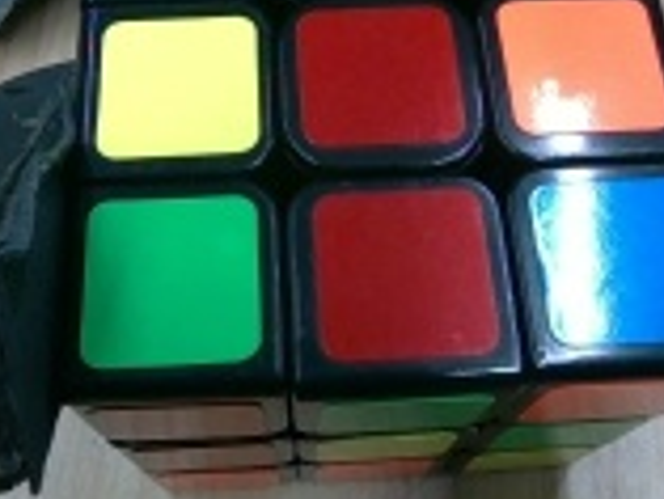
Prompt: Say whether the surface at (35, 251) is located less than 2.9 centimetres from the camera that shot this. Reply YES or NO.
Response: NO

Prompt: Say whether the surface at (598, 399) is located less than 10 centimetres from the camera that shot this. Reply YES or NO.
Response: YES

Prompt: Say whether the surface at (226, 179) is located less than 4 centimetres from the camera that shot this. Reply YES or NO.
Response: NO

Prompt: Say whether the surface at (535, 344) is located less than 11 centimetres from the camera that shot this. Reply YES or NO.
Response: YES

